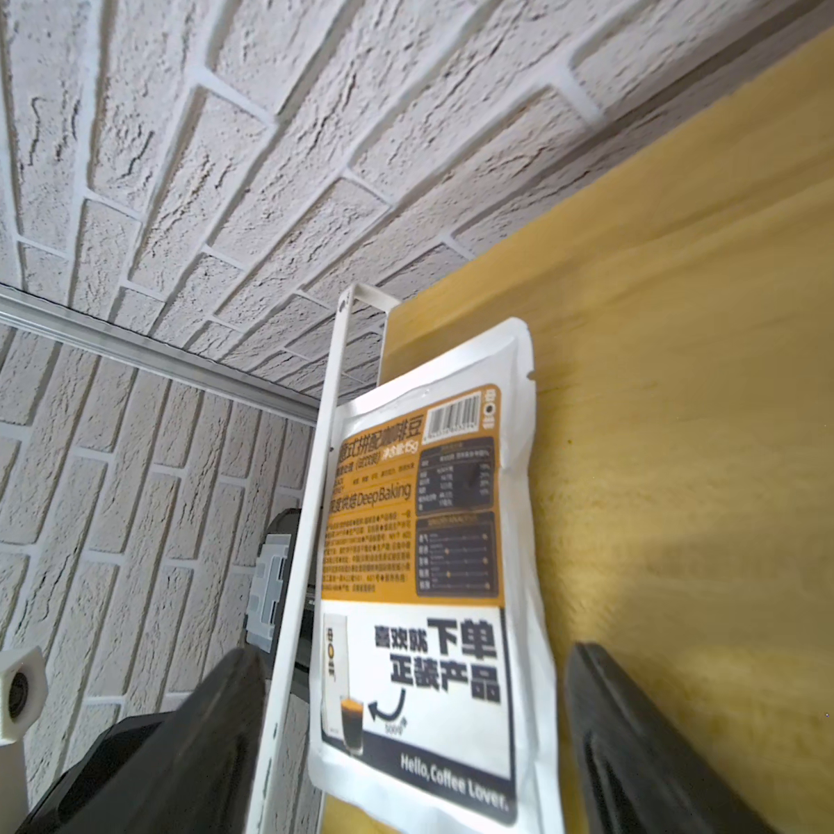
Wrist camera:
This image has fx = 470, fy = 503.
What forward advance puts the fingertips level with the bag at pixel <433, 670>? 2 centimetres.
